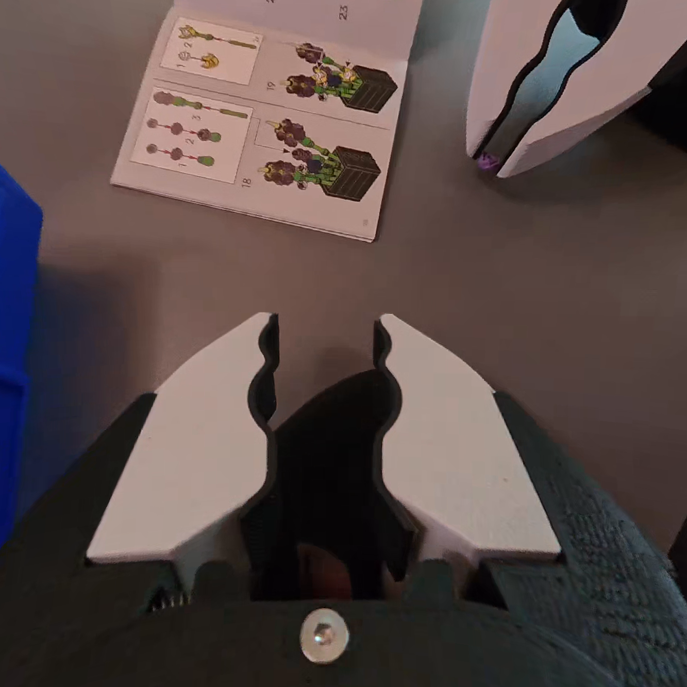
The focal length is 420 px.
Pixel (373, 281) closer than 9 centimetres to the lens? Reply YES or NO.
NO
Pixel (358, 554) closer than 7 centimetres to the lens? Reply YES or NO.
NO
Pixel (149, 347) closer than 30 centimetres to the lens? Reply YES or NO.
YES
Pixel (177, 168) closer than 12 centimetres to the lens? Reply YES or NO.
NO
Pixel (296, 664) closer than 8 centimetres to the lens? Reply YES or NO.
YES
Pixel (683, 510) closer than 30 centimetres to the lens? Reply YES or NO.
YES
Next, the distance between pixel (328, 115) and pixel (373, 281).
Roughly 8.5 centimetres
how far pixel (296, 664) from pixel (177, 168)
Roughly 19.4 centimetres
